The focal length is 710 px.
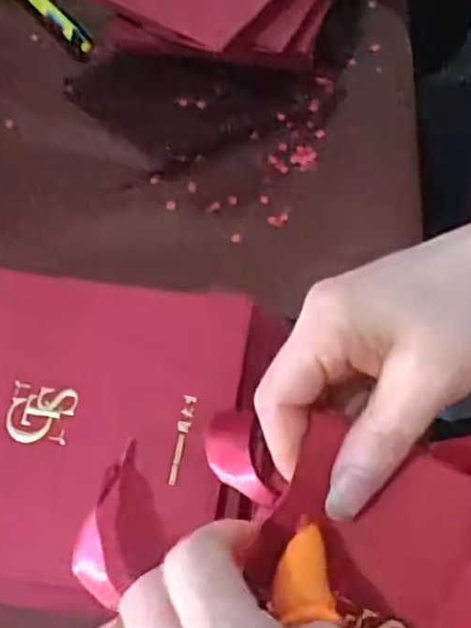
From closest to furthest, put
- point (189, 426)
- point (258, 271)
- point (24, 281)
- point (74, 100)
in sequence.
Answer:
1. point (189, 426)
2. point (24, 281)
3. point (258, 271)
4. point (74, 100)

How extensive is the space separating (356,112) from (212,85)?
0.10 metres

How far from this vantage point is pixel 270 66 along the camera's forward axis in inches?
18.32

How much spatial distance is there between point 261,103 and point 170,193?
90 mm

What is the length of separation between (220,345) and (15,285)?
109mm

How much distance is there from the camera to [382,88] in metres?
0.49

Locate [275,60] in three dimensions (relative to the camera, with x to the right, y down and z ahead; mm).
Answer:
(27, -162, 460)

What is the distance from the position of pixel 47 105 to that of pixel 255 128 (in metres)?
0.14

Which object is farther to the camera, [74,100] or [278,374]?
[74,100]

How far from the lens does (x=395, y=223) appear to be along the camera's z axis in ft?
1.44

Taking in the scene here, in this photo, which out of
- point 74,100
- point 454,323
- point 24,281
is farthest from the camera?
point 74,100

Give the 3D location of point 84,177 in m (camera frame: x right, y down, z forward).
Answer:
(-0.096, -0.087, 0.469)

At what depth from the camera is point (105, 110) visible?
1.611 ft

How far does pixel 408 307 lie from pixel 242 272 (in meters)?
0.22

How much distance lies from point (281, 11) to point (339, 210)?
12.7 cm

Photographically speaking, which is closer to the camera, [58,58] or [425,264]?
[425,264]

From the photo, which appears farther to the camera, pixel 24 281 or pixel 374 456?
pixel 24 281

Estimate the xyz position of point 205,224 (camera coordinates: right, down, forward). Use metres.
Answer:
(-0.018, -0.055, 0.442)

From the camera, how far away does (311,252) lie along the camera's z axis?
43.1cm

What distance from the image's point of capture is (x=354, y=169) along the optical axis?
1.503 ft

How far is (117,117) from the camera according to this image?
489 millimetres

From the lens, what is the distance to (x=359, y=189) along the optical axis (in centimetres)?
45.2

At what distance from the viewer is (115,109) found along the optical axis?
0.49 m
